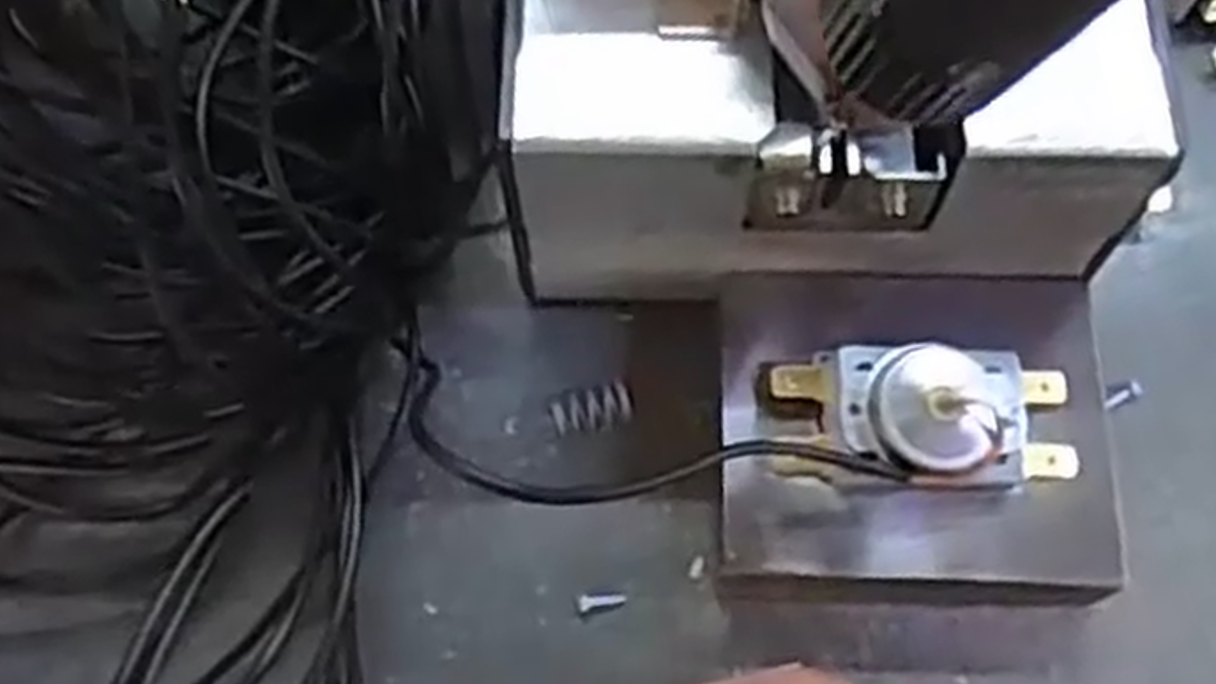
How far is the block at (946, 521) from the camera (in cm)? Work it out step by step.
Endpoints: (720, 434), (1108, 434)
Physical size ≈ 8.4 cm
Size in pixels = 1108 - 720 = 388 px
Focal length ≈ 1390 px
Distance = focal length · physical size / size in pixels = 1390 · 8.4 / 388 = 30.1 cm
